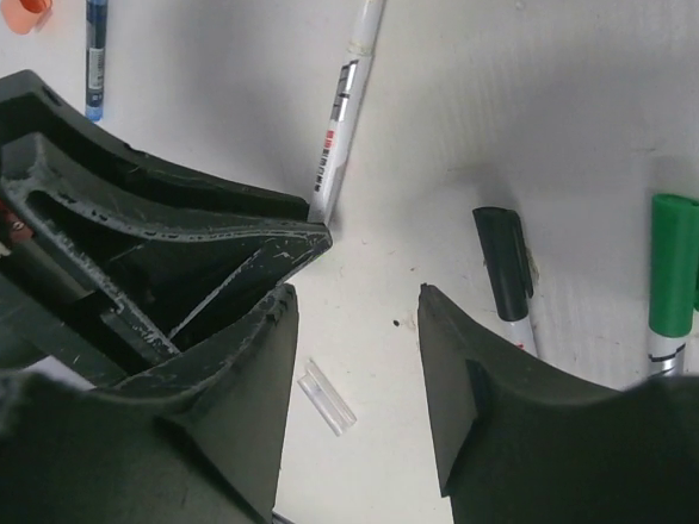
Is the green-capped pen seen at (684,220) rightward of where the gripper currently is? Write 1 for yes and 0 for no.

1

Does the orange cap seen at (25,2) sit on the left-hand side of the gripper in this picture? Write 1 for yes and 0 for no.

1

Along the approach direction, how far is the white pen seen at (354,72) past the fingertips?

3in

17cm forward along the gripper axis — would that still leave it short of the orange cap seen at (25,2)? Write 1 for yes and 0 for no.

1

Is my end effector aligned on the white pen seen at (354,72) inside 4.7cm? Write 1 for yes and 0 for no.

1

